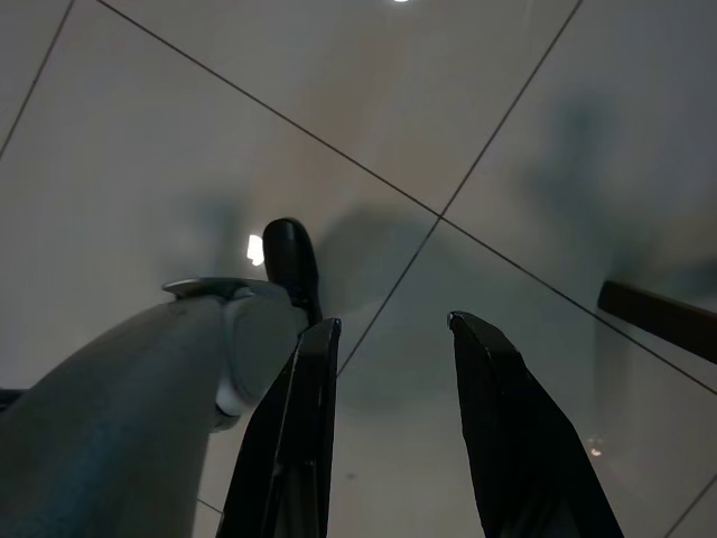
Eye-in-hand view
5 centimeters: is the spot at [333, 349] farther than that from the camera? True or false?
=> True
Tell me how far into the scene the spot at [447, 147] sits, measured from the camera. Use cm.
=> 62.6
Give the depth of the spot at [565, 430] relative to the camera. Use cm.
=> 7.1
